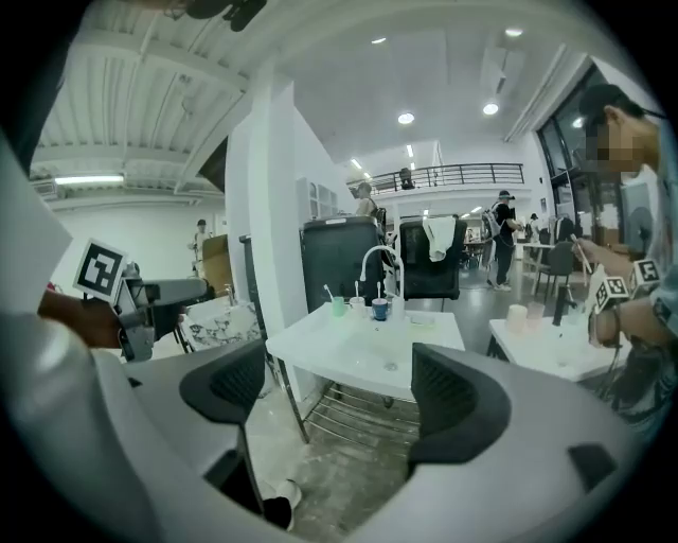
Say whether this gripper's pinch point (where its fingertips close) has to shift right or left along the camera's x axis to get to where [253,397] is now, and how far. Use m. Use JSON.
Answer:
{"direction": "left", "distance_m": 0.037}

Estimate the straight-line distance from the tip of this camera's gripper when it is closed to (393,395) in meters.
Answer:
0.40

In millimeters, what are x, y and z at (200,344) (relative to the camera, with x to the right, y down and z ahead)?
(-794, 450, 709)

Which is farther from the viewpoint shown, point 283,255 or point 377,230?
point 377,230

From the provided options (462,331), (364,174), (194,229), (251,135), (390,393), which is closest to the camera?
(390,393)

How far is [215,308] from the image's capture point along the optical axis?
1.06 m

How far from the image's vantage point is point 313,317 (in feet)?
2.65

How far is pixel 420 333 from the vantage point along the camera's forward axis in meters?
0.57

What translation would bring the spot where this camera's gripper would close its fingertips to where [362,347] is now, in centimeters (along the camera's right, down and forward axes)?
(10.0, 24.0, 43.5)

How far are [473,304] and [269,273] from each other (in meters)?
2.37

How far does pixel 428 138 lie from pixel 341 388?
689.4 cm

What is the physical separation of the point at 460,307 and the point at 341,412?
185.4cm

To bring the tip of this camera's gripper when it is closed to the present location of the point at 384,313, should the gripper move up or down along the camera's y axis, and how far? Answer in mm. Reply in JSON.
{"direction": "down", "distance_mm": 167}

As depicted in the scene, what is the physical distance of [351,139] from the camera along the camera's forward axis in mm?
4778

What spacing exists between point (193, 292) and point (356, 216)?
3.026ft

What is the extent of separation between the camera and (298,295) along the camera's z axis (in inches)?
41.13

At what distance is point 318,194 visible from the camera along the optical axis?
2.43 metres

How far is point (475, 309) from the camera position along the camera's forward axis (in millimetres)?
1587

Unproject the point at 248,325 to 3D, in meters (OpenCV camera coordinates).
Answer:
(-0.629, 0.412, 1.013)

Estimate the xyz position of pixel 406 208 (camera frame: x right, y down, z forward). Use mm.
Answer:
(2549, -2160, 5449)

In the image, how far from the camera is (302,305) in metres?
1.08

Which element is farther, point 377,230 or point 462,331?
point 462,331

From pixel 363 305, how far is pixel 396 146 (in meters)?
6.19

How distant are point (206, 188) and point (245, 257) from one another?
3197 millimetres

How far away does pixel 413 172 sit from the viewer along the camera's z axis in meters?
5.13

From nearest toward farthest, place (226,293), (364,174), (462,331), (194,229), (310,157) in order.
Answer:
(462,331) < (226,293) < (310,157) < (194,229) < (364,174)

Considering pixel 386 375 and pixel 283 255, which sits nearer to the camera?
pixel 386 375
